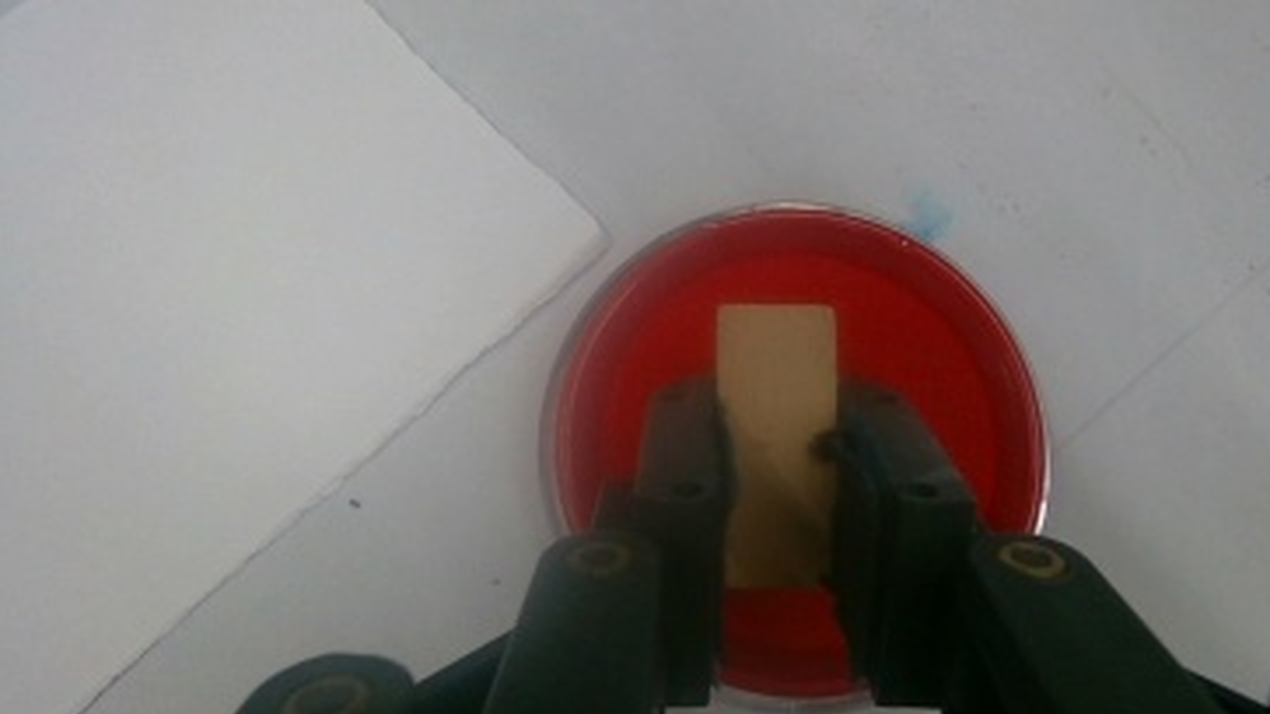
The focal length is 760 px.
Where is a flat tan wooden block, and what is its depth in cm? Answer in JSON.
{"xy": [778, 376], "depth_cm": 9.3}
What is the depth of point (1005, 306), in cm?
13.7
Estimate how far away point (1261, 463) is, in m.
0.14
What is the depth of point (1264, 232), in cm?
14.3
